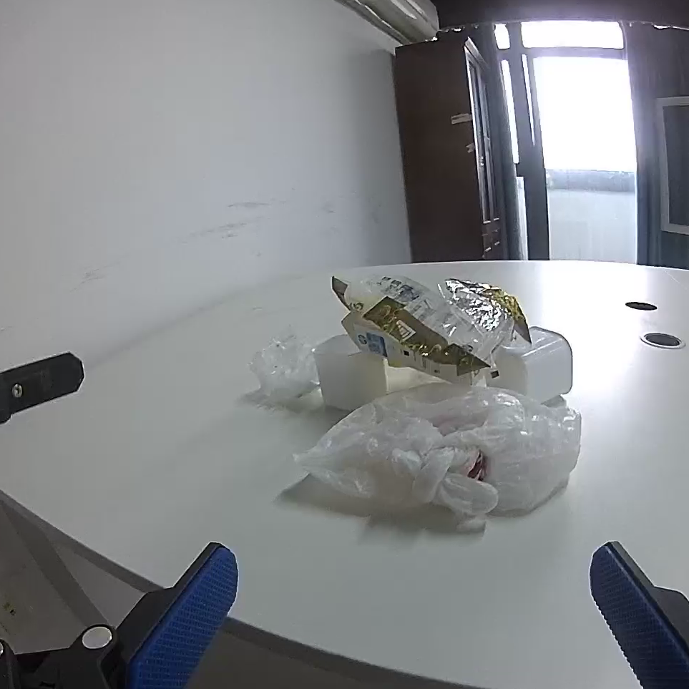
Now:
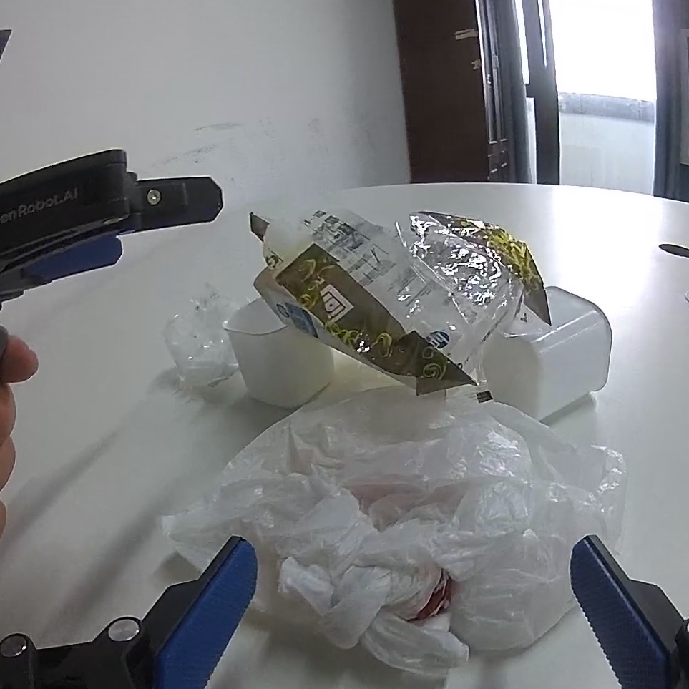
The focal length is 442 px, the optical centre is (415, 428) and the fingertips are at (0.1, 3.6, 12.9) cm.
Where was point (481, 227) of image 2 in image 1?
[488, 288]
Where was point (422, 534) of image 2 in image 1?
[468, 431]
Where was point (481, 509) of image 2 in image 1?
[498, 418]
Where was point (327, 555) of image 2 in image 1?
[418, 444]
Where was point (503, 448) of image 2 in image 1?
[507, 398]
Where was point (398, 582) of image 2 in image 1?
[457, 453]
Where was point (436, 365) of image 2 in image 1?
[468, 358]
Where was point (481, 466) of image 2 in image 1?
[495, 402]
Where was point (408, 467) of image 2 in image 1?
[456, 407]
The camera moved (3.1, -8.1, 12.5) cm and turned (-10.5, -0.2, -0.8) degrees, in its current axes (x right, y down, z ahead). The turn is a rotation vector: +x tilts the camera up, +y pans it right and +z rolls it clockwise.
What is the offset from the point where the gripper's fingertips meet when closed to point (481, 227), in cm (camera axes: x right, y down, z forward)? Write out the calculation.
Match in image 1: (488, 288)
Lens distortion: too large to triangulate
Depth by eye ≈ 21.3 cm
Right of the camera ≈ 3.5 cm
Down from the camera ≈ -10.6 cm
From the fingertips = (right, down, depth) − fingertips = (3.5, -10.6, 21.3) − (0.1, 3.6, 12.9) = (3.4, -14.2, 8.4) cm
Is that point where the fingertips would close? no
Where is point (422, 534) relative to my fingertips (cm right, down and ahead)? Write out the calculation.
Match in image 1: (468, 431)
Lens distortion: small
With the camera's turn undone = (468, 431) rotated by (10.5, 0.2, 0.8) degrees = (471, 350)
Disparity in y = 350 − 534 = -184 px
Pixels from centre = 350 − 428 = -78 px
Depth = (focal length × move down − pixels from centre × move ahead) / disparity = (442 × (-8.1) − (-78) × 12.5) / (-184) = (-3580.2 − (-975)) / (-184) = -2605.2 / (-184) = 14.2 cm
Right of the camera = (x − centre x) × depth / focal length = (422 − 415) × 14.2 / 442 = 0.2 cm
Down from the camera = (y − centre y) × depth / focal length = (534 − 428) × 14.2 / 442 = 3.4 cm
From the fingertips = (right, down, depth) − fingertips = (0.2, 3.4, 14.2) − (0.1, 3.6, 12.9) = (0.1, -0.2, 1.3) cm
Is that point where the fingertips would close? maybe
